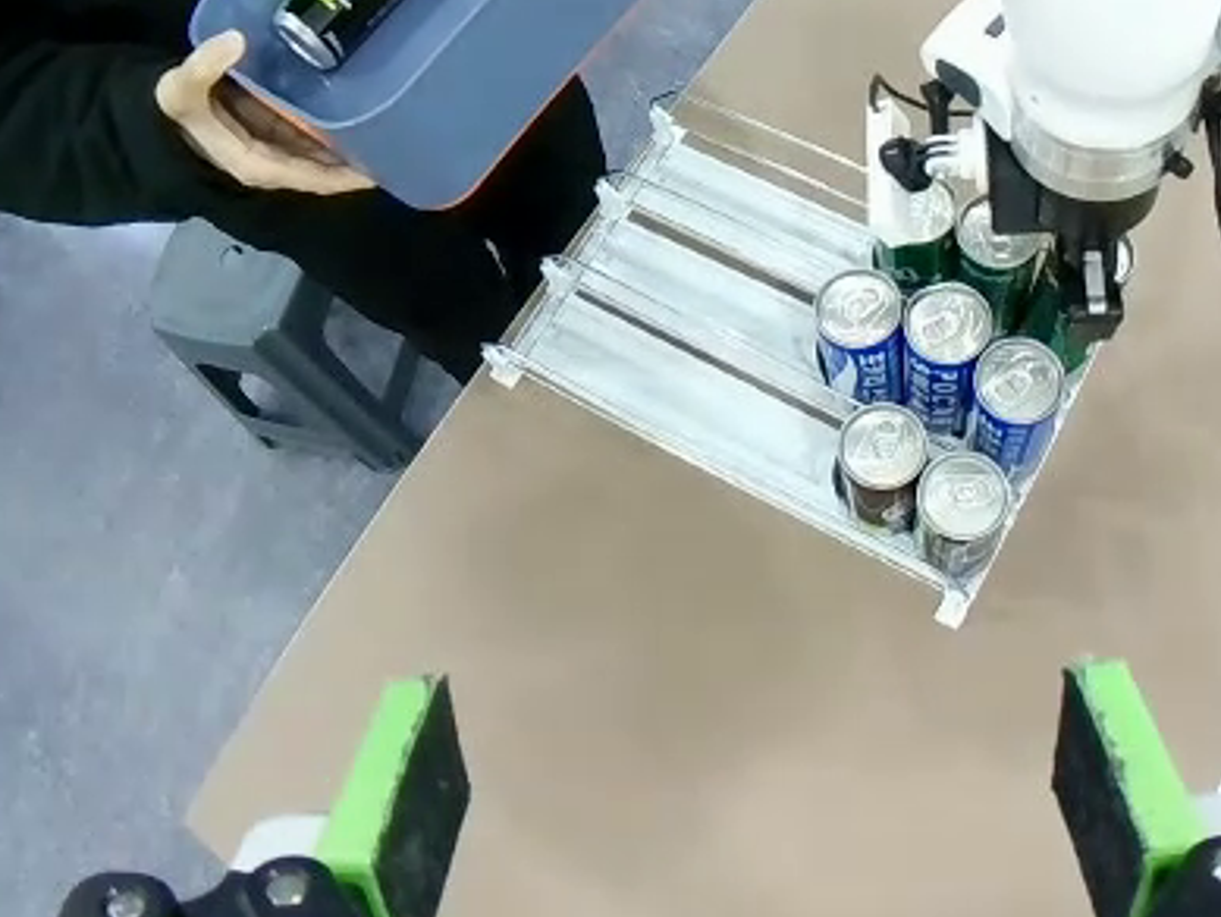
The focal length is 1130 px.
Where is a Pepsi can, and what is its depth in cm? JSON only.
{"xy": [858, 312], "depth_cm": 65.1}
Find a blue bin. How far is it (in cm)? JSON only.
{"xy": [494, 32], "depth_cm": 54.9}
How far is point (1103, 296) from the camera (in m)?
0.562
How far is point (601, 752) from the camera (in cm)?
70.4
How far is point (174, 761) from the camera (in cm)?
159.6
